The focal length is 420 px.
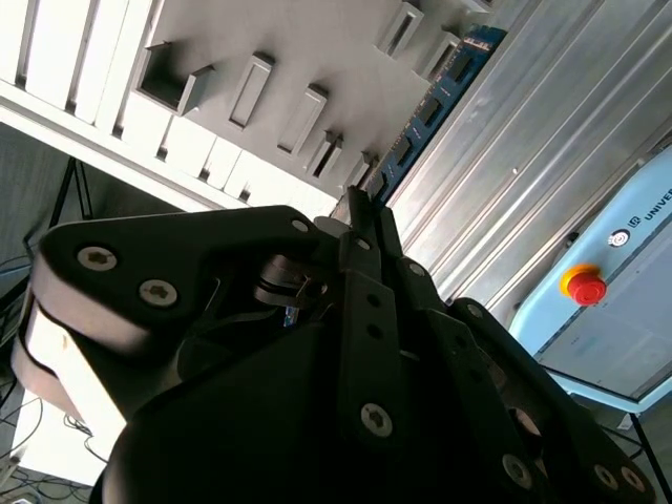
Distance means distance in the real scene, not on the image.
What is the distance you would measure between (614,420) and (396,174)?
2.151 meters

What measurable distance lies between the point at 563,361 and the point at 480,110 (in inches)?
11.08

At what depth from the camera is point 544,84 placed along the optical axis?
330 mm

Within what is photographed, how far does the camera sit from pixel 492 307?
0.444 metres

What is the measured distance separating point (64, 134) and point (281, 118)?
192 millimetres

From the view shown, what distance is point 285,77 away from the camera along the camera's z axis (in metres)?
0.323

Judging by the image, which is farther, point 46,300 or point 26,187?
point 26,187

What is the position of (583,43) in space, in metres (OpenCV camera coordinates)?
(0.190, -0.157, 0.315)

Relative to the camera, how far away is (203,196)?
0.389m

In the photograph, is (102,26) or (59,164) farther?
(59,164)

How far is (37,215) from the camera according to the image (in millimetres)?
1329

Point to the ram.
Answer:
(434,100)

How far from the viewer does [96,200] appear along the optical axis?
1272 millimetres

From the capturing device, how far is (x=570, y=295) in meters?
0.372

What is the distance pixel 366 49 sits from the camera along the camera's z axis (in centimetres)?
31.3

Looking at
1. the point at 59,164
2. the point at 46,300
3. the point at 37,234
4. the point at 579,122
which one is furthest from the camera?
the point at 37,234

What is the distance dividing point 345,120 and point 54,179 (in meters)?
1.267

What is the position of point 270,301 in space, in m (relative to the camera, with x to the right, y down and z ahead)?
(-0.017, 0.014, 0.112)
